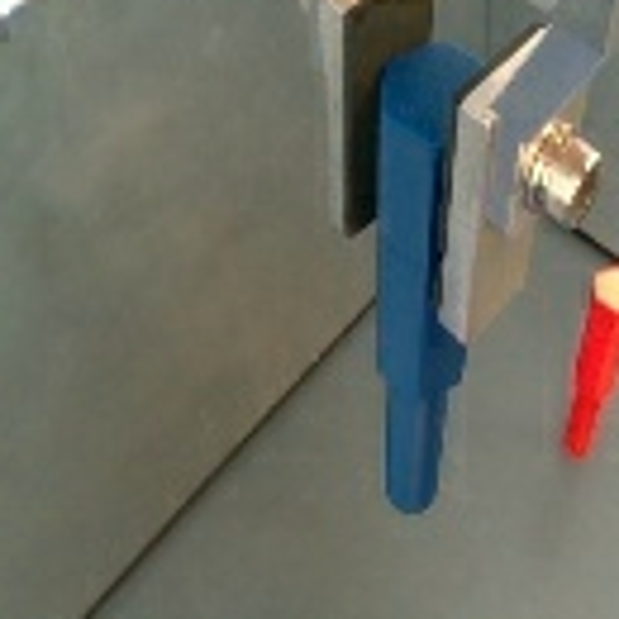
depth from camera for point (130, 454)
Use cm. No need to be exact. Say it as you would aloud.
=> Forty-one centimetres.
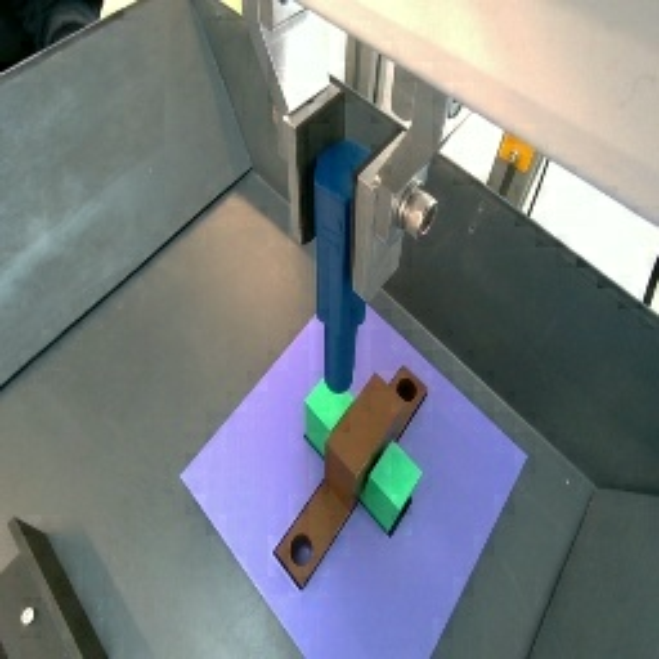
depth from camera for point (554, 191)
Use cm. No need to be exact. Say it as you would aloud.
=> Fifty-one centimetres.
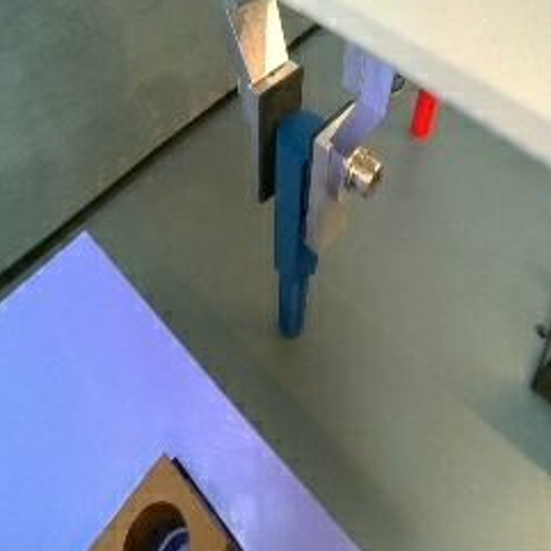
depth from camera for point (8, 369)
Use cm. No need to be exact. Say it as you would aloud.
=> Fourteen centimetres.
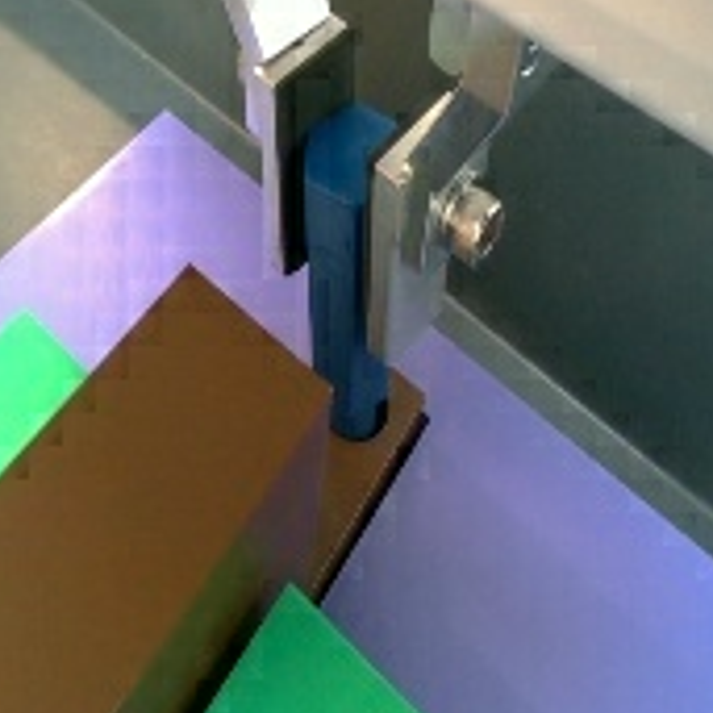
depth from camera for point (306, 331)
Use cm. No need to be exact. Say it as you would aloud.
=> Twenty centimetres.
